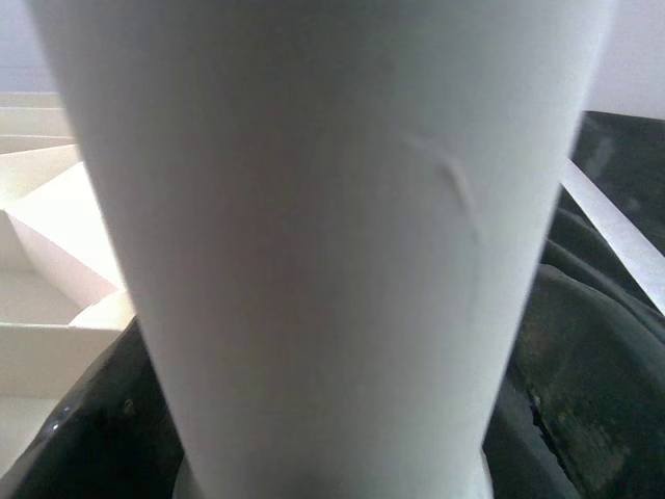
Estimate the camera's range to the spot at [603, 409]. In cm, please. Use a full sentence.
The camera is separated from the spot at [603, 409] by 6.2 cm.
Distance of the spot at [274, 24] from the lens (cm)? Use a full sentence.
The spot at [274, 24] has a depth from the camera of 4.4 cm.
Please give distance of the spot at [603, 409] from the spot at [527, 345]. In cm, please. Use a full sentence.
The distance of the spot at [603, 409] from the spot at [527, 345] is about 1.7 cm.
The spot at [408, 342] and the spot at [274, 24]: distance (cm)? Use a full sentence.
The distance from the spot at [408, 342] to the spot at [274, 24] is 4.4 cm.
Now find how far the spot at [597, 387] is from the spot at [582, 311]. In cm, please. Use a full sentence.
Measured point to point, the spot at [582, 311] and the spot at [597, 387] are 1.2 cm apart.
